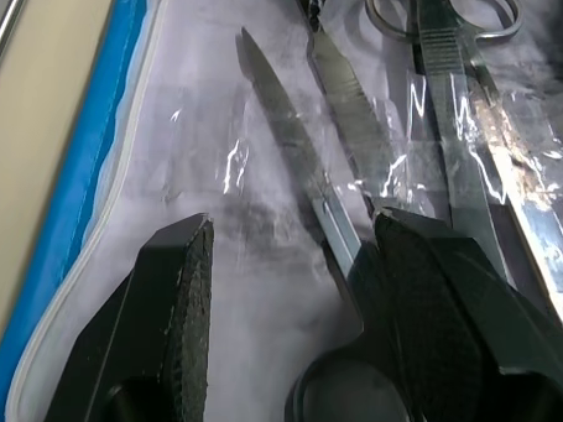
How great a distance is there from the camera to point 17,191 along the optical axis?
122mm

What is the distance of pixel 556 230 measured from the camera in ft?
0.364

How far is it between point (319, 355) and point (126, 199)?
59 mm

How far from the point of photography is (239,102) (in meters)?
0.130

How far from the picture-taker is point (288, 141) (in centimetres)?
12.3

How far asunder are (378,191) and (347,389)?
0.047 m

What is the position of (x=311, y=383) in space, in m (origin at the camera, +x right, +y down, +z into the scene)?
(0.005, 0.030, 0.088)

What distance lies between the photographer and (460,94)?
0.412ft

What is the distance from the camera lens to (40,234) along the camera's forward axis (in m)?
0.108

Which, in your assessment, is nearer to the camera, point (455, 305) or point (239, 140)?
point (455, 305)

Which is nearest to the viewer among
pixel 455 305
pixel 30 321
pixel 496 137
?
pixel 455 305

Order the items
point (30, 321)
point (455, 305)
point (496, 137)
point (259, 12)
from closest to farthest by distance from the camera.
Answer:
point (455, 305) → point (30, 321) → point (496, 137) → point (259, 12)

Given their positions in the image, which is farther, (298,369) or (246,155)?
(246,155)

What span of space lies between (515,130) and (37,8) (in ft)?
0.485

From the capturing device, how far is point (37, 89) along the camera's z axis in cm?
13.7

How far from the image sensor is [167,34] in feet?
0.465

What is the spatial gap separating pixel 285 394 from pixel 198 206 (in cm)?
4.6

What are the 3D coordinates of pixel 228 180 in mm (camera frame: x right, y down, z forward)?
(-13, -8, 119)

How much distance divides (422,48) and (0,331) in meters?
0.126

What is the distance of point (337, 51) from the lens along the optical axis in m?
0.137

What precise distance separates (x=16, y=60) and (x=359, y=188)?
0.110 meters

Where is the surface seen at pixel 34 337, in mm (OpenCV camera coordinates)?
(-48, 25, 94)

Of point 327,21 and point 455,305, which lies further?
point 327,21
